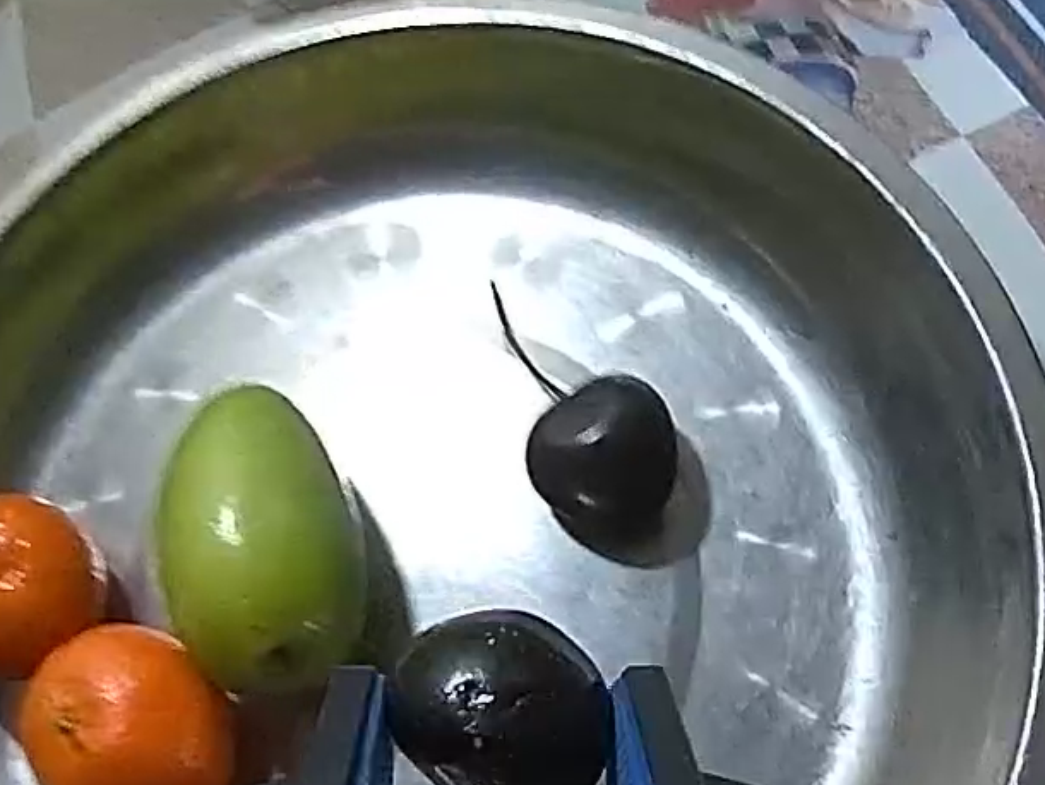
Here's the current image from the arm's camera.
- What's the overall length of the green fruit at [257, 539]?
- 5.5 cm.
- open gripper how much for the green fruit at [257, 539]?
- 3.6 cm.
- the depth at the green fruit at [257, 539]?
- 17.0 cm.
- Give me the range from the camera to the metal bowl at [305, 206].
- 22.8 cm.
